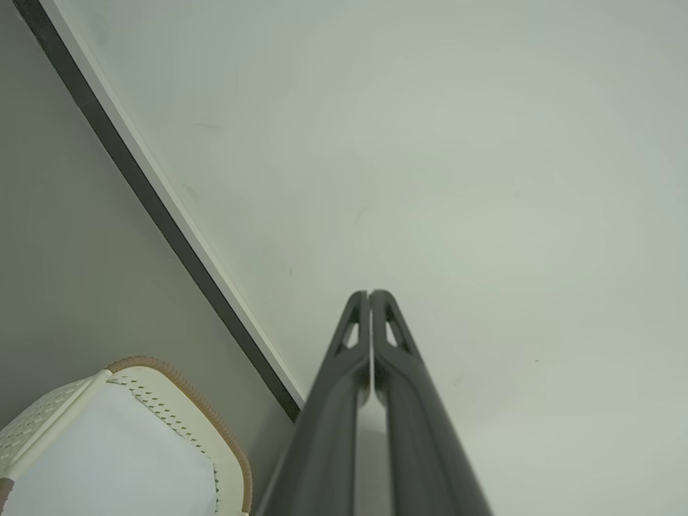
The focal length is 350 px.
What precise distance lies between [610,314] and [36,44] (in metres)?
1.032

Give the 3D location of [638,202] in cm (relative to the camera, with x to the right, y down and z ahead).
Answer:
(44.7, -8.5, 49.9)

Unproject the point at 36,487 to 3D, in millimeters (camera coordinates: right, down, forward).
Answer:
(-309, 230, 336)

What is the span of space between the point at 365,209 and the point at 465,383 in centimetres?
43.7

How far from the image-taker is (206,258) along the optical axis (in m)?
0.669

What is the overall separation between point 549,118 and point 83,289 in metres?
0.698

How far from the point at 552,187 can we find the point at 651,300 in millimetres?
291

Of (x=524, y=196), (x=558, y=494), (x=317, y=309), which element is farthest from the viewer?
(x=558, y=494)

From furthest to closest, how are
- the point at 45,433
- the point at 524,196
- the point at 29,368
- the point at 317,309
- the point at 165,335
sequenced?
the point at 317,309 > the point at 165,335 > the point at 524,196 > the point at 29,368 > the point at 45,433

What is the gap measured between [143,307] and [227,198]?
0.750 feet

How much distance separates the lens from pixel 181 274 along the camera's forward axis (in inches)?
26.89

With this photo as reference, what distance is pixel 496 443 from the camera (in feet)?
2.597

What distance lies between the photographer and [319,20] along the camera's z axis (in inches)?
18.43

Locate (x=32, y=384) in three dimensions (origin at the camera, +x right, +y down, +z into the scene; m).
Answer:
(-0.373, 0.151, 0.415)

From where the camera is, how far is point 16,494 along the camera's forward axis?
32.4 cm

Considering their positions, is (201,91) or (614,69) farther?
(201,91)

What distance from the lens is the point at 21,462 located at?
0.893 feet

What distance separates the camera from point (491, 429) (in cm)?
77.5

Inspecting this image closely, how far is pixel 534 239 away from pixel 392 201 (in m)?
0.240

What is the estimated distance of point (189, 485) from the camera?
0.475 m

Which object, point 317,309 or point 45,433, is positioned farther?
point 317,309

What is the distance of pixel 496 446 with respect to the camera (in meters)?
0.799

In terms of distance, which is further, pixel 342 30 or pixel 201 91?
pixel 201 91
